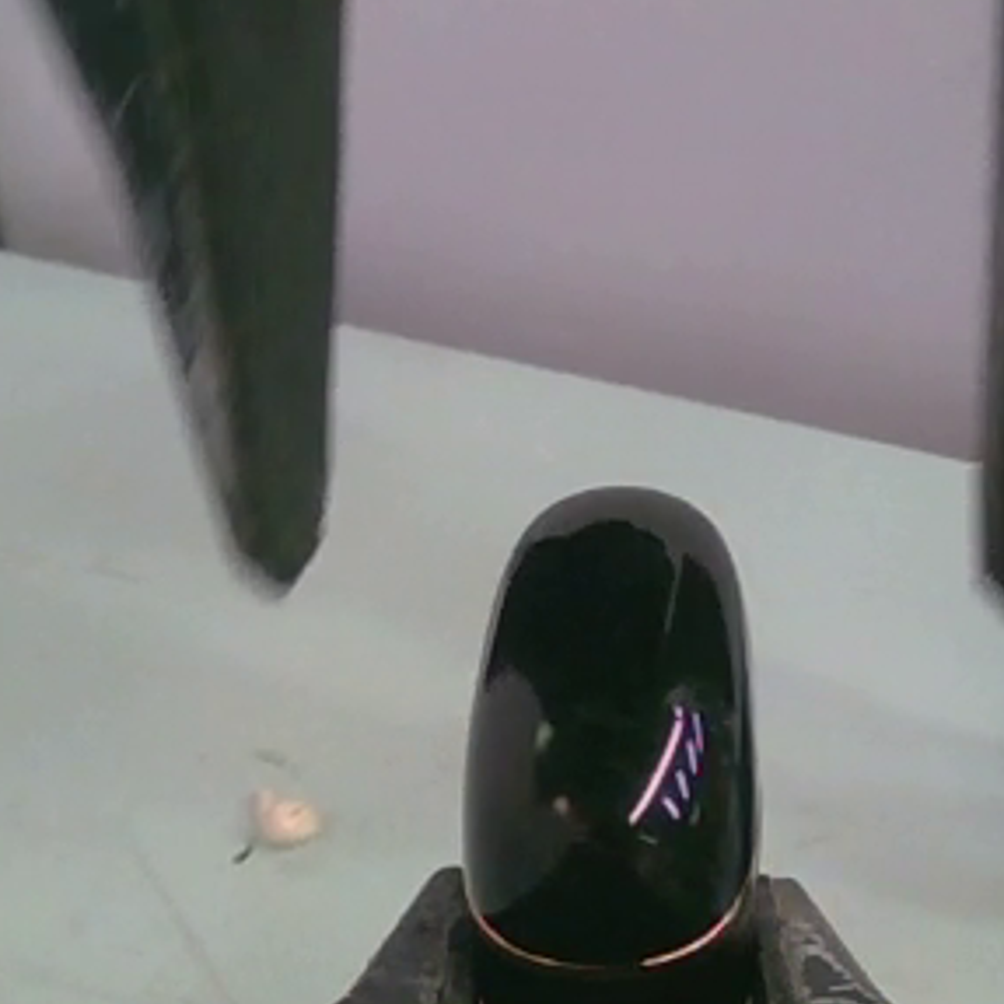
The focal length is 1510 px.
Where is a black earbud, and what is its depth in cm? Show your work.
Position in the image: (610, 799)
Edge pixels: (467, 811), (757, 811)
Span in the image = 757 − 467 = 290 px
Physical span ≈ 2.3 cm
Distance = focal length × physical span ÷ span in the image = 1510 × 2.3 ÷ 290 = 12.0 cm
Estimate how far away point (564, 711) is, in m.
0.119
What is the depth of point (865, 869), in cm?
50.6
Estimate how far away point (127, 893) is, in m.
0.477
